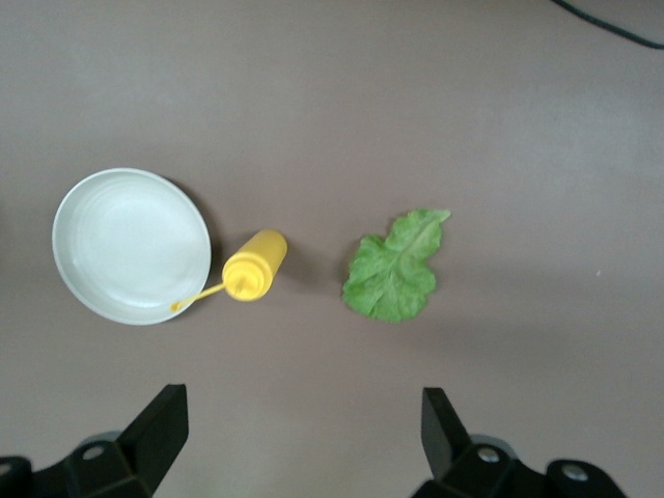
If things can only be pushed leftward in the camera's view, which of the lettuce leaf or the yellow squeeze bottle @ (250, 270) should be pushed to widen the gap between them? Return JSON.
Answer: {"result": "the yellow squeeze bottle"}
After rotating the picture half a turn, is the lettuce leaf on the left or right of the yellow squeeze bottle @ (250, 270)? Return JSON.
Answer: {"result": "left"}
